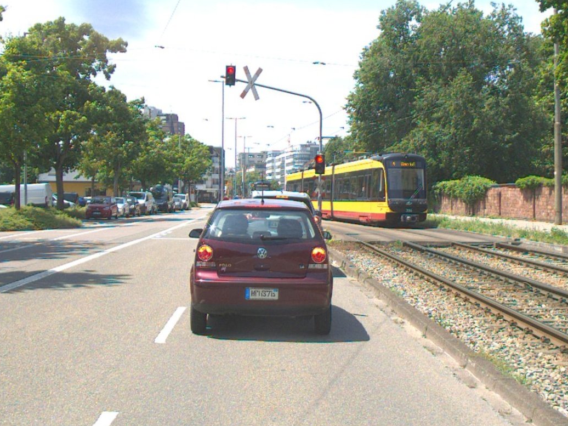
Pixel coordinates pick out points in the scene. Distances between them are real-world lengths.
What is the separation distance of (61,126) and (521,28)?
43.6m

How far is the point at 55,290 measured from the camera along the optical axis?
14.1m

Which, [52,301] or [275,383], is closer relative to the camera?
[275,383]

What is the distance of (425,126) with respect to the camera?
73.2 metres

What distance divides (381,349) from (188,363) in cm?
210

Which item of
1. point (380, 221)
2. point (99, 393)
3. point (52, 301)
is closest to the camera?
point (99, 393)

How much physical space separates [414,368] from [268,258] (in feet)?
7.17

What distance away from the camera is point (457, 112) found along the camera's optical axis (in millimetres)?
71900

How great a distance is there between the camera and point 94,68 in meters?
56.8

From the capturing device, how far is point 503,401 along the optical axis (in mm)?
6800

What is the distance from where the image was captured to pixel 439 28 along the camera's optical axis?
74.7 m

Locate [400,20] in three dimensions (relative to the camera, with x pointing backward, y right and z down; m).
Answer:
(-78.30, 10.30, -16.28)

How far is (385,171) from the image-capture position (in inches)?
1668

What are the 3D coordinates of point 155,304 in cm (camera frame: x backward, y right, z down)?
(-1237, -179, 122)

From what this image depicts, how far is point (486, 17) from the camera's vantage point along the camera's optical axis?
251 feet

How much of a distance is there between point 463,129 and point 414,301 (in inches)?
2413

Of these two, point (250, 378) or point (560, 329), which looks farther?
point (560, 329)

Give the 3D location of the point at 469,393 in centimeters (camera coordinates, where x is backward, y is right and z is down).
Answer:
(-716, 149, 138)

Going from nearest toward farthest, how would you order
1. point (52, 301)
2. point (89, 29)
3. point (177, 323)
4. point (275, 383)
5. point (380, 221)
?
point (275, 383), point (177, 323), point (52, 301), point (380, 221), point (89, 29)

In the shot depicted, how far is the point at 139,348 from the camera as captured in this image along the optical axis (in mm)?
8863

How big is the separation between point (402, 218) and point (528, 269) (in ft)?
75.8

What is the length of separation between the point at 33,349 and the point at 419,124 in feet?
216

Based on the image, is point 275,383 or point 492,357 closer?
point 275,383
